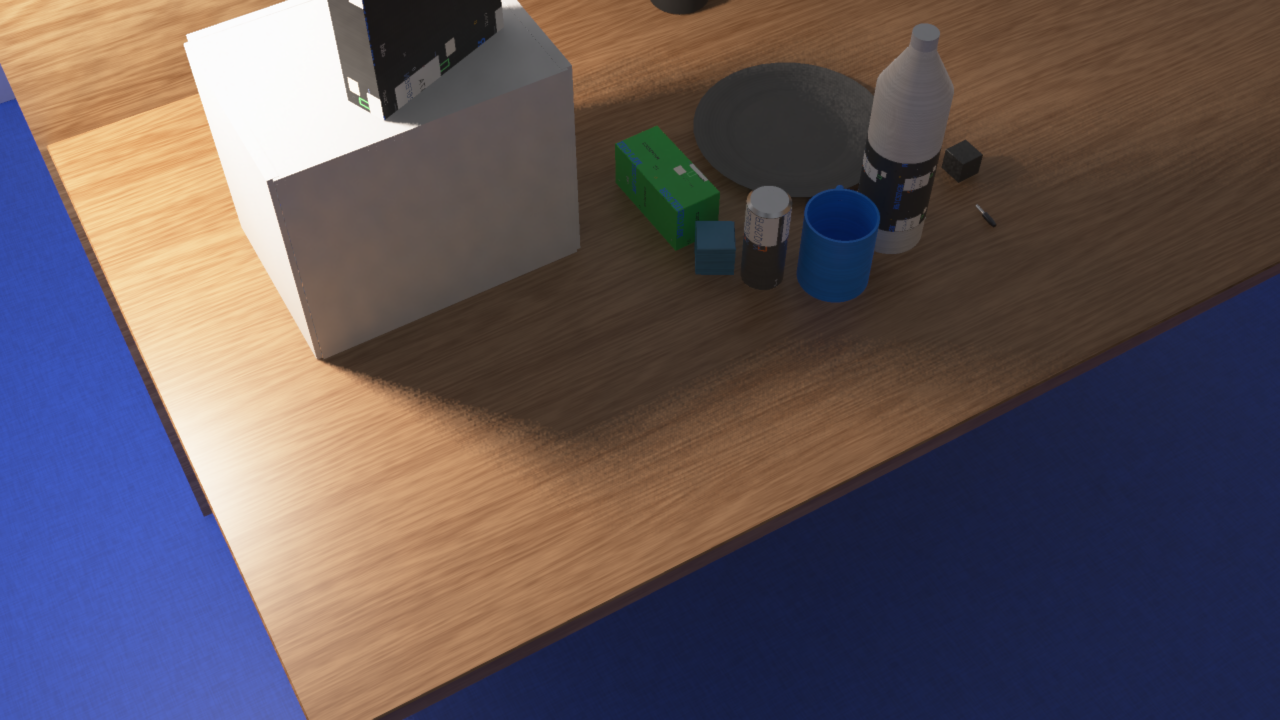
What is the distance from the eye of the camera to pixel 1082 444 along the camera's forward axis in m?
2.713

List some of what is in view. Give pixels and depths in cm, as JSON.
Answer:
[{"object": "bottle", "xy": [906, 140], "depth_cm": 162.2}, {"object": "block", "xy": [962, 161], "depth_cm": 182.6}]

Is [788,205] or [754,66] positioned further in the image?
[754,66]

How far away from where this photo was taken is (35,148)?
10.542 feet

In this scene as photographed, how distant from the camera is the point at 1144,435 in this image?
2.727m

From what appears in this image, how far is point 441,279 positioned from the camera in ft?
5.499

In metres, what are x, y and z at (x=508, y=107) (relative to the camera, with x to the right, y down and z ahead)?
(-0.143, -0.274, 1.537)

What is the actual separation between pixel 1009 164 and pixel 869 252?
0.321 metres

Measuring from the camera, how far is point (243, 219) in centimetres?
174.6

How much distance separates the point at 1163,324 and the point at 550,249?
29.47 inches

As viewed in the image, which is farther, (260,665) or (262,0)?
(260,665)

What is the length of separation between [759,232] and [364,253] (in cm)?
45.3

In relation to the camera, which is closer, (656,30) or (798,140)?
(798,140)

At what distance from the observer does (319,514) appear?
1533 mm

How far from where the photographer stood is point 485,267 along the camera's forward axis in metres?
1.702

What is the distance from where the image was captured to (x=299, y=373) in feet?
5.422

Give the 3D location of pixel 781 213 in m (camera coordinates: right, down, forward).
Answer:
(0.163, -0.169, 1.631)

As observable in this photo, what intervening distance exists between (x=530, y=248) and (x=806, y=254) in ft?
1.092
